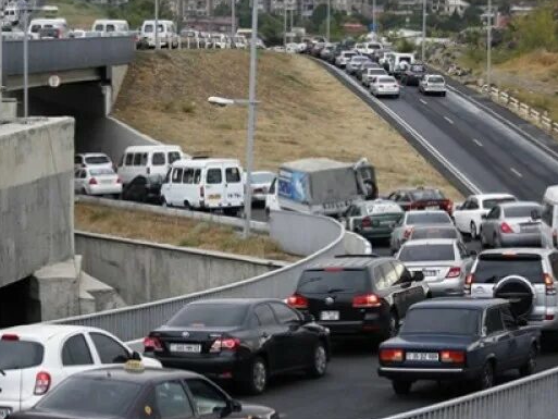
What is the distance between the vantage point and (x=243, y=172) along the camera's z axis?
2438 inches

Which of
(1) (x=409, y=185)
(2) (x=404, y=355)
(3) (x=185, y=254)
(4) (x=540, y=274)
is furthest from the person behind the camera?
(1) (x=409, y=185)

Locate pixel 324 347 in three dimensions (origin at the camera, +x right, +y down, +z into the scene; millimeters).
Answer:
(649, 1964, 26549)

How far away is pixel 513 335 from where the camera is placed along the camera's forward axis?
2515cm

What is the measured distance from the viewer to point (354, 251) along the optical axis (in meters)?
41.2

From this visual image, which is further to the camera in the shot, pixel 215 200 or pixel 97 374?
pixel 215 200

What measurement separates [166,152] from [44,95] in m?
14.0

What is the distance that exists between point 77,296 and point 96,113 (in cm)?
3686

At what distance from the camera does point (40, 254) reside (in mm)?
43306

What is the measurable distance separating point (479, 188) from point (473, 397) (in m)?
52.5

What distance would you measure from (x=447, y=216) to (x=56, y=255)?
9.71m

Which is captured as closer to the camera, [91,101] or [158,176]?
[158,176]

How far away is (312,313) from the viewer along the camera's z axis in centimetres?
2903

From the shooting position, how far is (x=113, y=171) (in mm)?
64446

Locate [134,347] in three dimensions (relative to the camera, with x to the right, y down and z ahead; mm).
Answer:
(-2092, 1999, 26902)

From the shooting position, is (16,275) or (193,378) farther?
(16,275)

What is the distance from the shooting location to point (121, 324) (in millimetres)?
27437

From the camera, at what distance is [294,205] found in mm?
55682

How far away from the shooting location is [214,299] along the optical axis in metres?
25.8

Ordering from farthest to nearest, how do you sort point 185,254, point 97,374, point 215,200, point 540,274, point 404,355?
point 215,200, point 185,254, point 540,274, point 404,355, point 97,374

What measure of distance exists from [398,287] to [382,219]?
2006 cm

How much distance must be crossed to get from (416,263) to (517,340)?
1071 cm

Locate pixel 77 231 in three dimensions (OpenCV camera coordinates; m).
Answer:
(-5.71, 0.62, 52.68)
